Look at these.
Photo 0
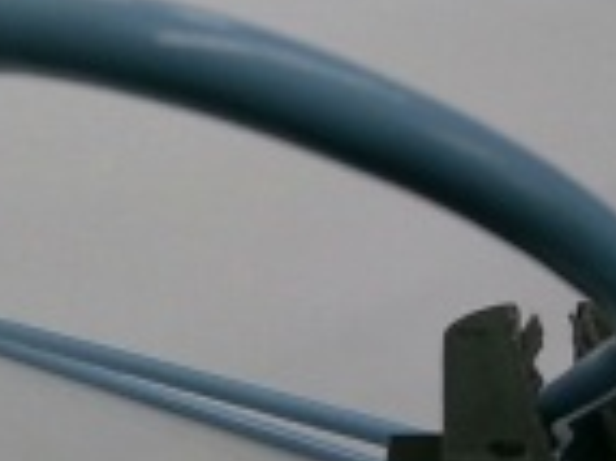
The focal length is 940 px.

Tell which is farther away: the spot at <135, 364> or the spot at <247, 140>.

the spot at <247, 140>

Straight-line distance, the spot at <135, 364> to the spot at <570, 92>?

21.1 centimeters

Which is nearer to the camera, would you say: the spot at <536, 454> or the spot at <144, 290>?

the spot at <536, 454>

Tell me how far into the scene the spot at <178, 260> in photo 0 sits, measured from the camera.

28.5 centimeters

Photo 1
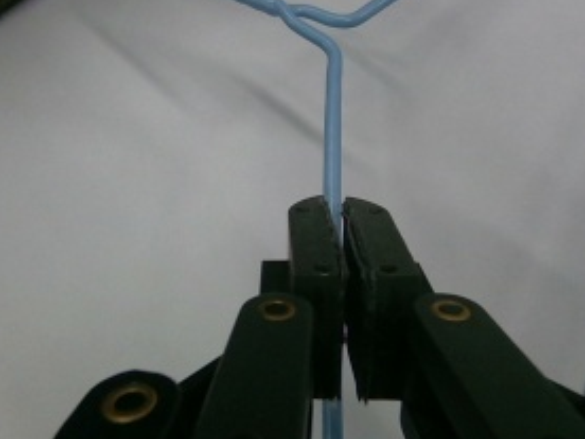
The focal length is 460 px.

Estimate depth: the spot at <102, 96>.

18.1 centimeters

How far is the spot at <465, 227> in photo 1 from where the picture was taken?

14.7 centimeters

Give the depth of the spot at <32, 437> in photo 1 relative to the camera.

14.0 centimeters

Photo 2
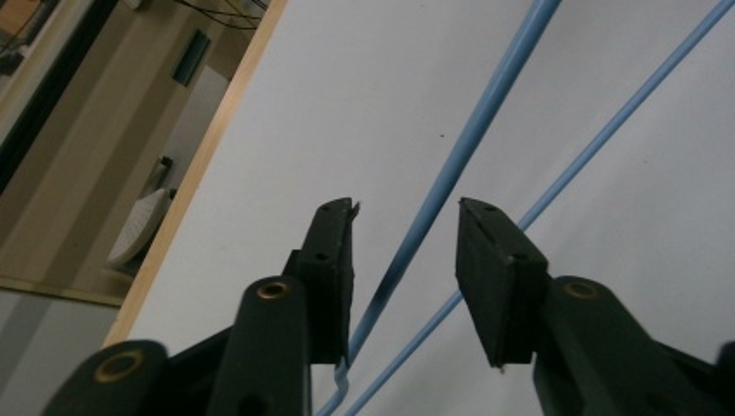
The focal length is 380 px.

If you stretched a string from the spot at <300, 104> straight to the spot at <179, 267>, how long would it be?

19.6 centimeters

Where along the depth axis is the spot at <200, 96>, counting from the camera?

209.5 centimeters

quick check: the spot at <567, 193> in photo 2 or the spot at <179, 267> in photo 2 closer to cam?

the spot at <567, 193> in photo 2

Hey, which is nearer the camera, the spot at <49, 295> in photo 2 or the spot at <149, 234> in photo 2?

the spot at <49, 295> in photo 2

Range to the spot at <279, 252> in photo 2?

28.6 centimeters

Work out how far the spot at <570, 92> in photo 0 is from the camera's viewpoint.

37.1 centimeters

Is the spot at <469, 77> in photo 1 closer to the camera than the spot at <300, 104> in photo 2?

yes

